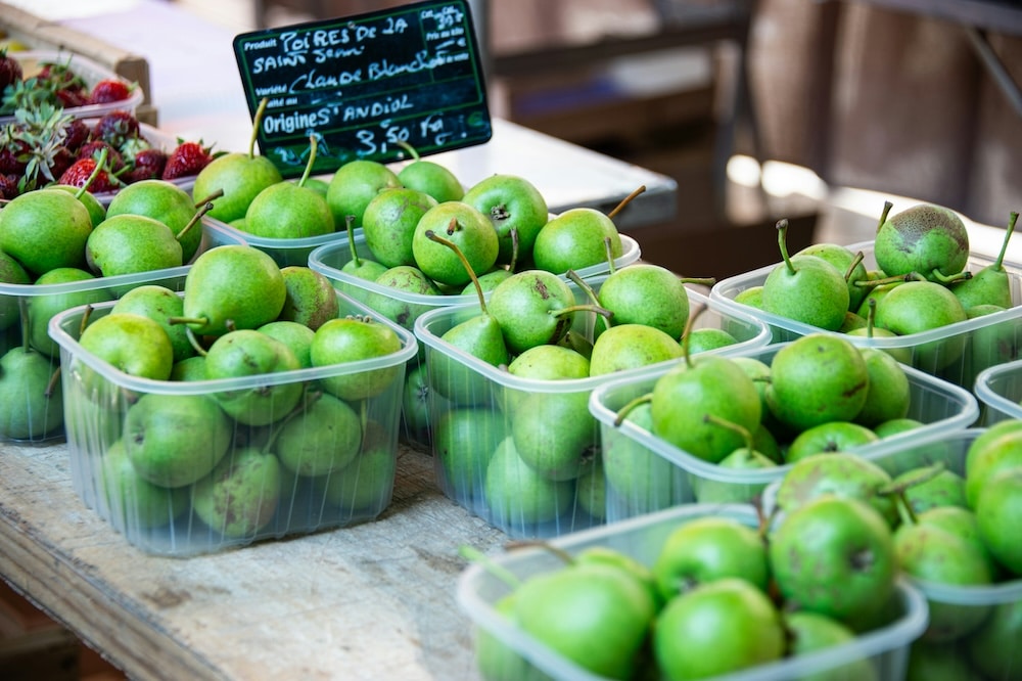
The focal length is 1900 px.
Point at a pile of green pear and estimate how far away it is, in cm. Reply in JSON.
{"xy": [234, 404], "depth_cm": 92.8}
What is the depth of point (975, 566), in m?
0.793
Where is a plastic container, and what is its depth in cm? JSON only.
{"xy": [725, 482], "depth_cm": 84.8}
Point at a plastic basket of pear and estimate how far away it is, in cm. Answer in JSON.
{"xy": [761, 419], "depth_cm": 92.9}
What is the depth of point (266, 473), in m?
0.945
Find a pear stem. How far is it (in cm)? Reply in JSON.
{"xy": [463, 262], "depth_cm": 102.8}
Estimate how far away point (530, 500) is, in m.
0.961
